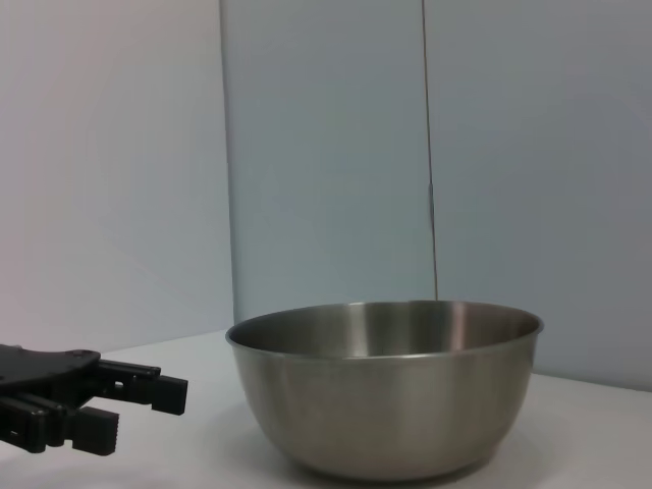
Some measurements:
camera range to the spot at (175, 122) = 90.8cm.
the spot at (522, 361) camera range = 37.7cm.
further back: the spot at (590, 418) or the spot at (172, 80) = The spot at (172, 80).
